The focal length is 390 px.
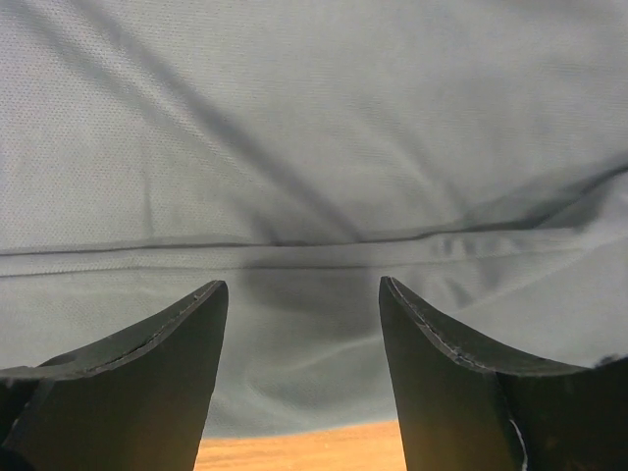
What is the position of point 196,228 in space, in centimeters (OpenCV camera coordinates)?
(-5.4, -0.5, 17.5)

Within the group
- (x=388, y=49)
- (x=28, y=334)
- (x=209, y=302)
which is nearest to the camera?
(x=209, y=302)

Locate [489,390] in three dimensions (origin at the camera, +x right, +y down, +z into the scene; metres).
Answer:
(0.025, 0.022, 0.056)

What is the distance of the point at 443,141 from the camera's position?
0.561ft

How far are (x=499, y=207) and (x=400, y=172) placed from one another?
5.0 cm

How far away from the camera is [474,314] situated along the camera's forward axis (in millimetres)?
191

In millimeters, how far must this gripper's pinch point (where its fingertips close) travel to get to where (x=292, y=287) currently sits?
35

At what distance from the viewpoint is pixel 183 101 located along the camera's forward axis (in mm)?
163

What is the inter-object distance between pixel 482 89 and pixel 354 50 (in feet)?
0.189

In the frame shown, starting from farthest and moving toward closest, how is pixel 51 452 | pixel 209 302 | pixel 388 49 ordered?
pixel 388 49 > pixel 209 302 > pixel 51 452

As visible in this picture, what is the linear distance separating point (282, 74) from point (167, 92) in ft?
0.160

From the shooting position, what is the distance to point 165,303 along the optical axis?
0.598ft

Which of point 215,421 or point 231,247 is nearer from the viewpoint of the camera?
point 231,247

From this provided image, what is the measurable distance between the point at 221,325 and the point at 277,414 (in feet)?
0.285

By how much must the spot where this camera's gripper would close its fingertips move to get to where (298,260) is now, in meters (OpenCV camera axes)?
(-0.003, -0.009, 0.031)

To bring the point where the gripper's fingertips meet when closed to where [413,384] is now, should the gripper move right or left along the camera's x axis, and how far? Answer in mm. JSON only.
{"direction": "right", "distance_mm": 31}

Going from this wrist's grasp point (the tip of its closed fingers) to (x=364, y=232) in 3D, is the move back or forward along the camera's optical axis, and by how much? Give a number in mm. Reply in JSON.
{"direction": "forward", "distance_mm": 30}

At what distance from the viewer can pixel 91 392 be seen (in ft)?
0.199

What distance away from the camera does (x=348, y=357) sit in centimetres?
19.3

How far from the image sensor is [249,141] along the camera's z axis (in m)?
0.167

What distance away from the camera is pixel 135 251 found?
0.176 m

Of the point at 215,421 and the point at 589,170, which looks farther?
the point at 215,421

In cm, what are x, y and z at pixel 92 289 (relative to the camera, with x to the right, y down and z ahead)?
(-10.4, 2.4, 17.9)

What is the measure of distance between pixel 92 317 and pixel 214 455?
96mm

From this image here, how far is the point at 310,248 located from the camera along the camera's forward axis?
0.179m

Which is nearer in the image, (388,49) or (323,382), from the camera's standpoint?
(388,49)

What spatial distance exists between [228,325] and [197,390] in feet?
0.247
